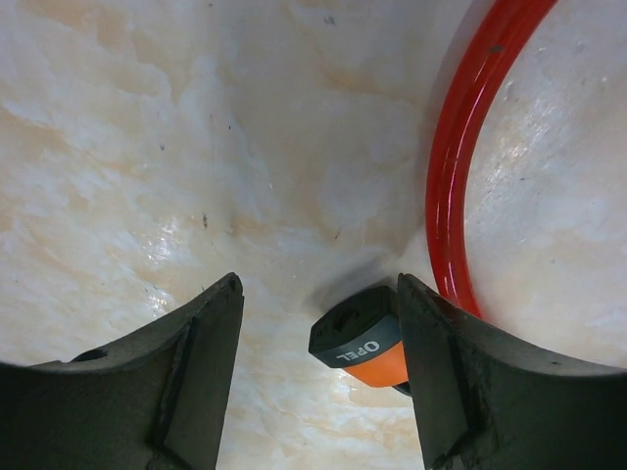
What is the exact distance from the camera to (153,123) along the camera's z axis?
0.140m

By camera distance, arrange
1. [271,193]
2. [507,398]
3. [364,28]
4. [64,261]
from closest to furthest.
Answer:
[507,398]
[364,28]
[271,193]
[64,261]

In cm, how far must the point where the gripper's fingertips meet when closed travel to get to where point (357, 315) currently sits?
2.4

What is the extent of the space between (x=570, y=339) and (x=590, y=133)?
0.096m

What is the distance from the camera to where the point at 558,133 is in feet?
0.389

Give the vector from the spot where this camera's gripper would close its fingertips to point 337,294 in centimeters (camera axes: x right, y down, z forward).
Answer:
(0.8, 0.8, 2.5)

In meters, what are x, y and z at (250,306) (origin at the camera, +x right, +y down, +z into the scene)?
(-0.034, 0.035, 0.190)

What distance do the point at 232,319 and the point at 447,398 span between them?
74mm

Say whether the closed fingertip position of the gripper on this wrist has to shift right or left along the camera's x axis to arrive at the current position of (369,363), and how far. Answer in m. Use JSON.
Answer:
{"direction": "right", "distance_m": 0.021}

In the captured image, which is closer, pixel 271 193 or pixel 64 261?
pixel 271 193

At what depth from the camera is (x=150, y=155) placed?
0.148m

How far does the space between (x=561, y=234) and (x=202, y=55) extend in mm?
140

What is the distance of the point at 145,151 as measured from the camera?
148mm

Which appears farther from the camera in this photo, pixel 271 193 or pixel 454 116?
pixel 271 193

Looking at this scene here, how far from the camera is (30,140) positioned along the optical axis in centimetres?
15.4

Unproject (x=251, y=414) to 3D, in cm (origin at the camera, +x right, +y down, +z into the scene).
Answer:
(-4.4, 11.8, 25.1)

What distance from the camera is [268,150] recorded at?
13.9 cm

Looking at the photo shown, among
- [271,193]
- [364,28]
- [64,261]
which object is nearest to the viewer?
[364,28]

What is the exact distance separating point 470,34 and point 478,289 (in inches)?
3.85

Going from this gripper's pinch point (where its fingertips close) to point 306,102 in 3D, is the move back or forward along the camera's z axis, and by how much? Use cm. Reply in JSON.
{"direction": "back", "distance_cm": 2.3}

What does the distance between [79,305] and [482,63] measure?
0.743 feet

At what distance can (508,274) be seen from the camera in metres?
0.153

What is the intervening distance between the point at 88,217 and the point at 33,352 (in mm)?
143

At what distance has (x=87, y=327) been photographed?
224mm

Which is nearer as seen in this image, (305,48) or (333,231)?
(305,48)

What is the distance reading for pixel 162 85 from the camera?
0.430ft

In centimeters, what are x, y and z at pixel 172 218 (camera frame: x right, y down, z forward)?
(-6.3, -0.7, 16.5)
